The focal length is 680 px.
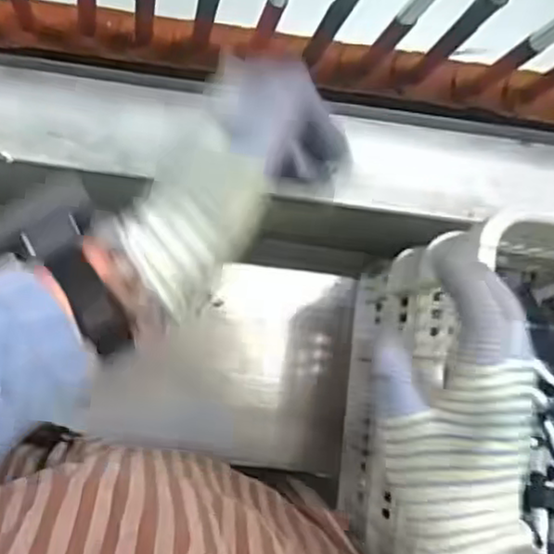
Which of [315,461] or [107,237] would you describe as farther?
[315,461]

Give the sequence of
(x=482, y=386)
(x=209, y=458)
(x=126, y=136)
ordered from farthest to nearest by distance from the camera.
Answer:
(x=126, y=136) > (x=209, y=458) > (x=482, y=386)

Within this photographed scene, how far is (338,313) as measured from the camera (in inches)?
34.18

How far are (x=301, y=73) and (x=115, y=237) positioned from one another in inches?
5.26

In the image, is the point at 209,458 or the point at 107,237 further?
the point at 209,458

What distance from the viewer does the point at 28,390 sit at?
0.362m

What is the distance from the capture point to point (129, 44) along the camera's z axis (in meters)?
0.607

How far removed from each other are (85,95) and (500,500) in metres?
0.481

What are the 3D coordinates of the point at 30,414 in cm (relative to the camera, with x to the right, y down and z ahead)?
(-14.3, 7.9, 37.2)

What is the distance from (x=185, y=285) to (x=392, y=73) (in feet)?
1.223

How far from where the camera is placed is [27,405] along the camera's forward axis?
1.206 ft

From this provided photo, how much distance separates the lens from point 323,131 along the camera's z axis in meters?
0.407

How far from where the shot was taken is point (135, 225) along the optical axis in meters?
0.374

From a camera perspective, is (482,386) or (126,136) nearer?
(482,386)

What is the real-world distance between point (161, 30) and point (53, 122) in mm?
130

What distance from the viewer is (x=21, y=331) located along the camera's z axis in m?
0.341

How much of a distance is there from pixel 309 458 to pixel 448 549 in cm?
48.1

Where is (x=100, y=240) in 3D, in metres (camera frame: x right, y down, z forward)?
(-0.100, -0.020, 0.369)

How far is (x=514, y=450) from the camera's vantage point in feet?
1.329

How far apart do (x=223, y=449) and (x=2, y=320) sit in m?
0.559

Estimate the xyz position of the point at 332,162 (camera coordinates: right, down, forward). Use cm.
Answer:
(3.0, -6.9, 43.2)

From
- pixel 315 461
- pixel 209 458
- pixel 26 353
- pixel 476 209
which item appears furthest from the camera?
pixel 315 461

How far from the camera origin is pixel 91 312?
0.365 meters
